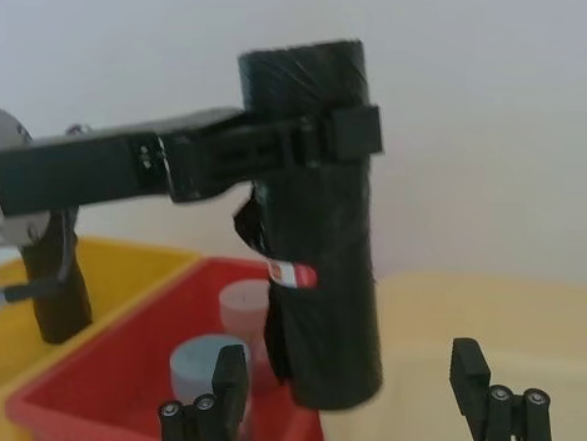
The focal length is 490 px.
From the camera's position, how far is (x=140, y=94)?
564 millimetres

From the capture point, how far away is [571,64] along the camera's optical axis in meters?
0.396

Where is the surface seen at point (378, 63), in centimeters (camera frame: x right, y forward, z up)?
(7.9, 45.9, 14.5)

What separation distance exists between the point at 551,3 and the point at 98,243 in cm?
49.4

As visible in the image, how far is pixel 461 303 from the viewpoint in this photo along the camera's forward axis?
1.437 ft

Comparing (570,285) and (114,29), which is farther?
(114,29)

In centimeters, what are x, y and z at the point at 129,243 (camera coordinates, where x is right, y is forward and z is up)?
(-17.7, 54.5, -2.6)

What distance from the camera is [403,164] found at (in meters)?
0.482

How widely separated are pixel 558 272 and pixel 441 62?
230 millimetres

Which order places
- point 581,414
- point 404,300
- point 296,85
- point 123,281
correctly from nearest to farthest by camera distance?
point 296,85 → point 581,414 → point 404,300 → point 123,281

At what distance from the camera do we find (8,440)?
0.321m

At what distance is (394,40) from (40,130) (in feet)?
1.445

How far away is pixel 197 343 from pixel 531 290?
29.2 centimetres

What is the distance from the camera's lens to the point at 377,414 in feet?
1.232

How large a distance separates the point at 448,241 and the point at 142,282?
0.326m

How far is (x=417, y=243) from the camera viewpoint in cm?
50.2

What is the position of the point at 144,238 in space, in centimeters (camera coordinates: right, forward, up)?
(-18.0, 61.1, -2.3)

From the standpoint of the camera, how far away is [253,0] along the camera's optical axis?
487 mm

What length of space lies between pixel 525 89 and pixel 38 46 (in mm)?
524

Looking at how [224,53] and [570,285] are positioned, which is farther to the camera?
[224,53]

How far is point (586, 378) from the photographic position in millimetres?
401

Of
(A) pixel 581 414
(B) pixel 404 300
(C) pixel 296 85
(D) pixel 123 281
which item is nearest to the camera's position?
(C) pixel 296 85

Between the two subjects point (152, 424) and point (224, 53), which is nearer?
point (152, 424)
